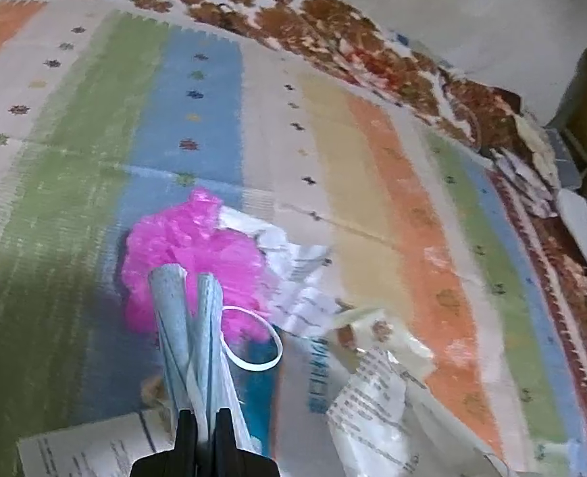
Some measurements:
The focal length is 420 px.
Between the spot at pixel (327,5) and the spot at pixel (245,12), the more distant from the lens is the spot at pixel (327,5).
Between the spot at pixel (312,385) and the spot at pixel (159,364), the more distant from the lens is the spot at pixel (312,385).
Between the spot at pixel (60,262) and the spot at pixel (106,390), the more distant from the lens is the spot at pixel (60,262).
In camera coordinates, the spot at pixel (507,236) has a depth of 0.738 m.
